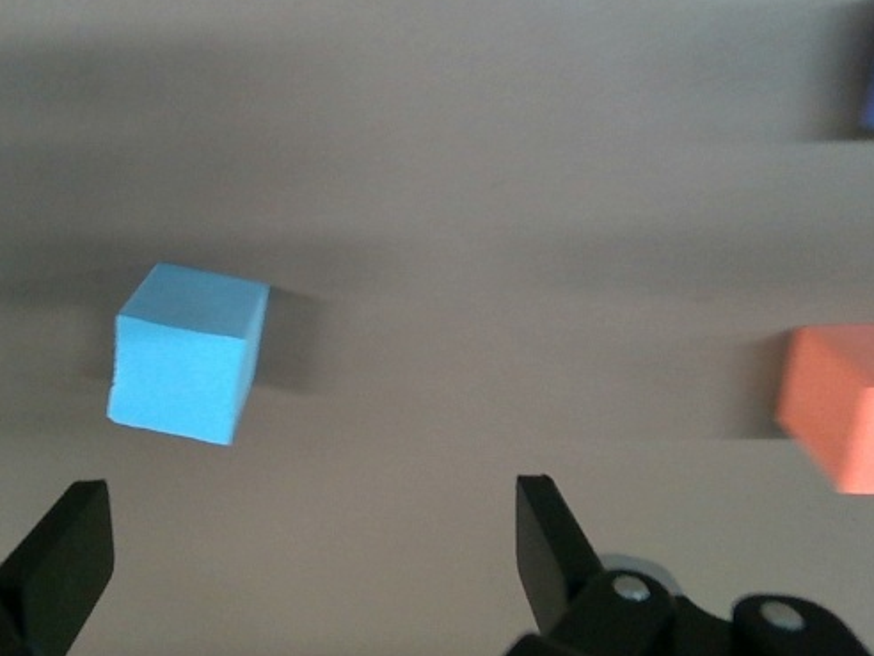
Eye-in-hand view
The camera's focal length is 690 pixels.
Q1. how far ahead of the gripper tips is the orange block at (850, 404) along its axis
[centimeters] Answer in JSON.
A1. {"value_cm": 15.0}

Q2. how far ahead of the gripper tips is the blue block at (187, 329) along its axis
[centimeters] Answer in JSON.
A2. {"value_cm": 14.7}

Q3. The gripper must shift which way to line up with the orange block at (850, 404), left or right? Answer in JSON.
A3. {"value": "right"}

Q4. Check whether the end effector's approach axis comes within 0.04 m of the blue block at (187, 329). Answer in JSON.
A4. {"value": false}

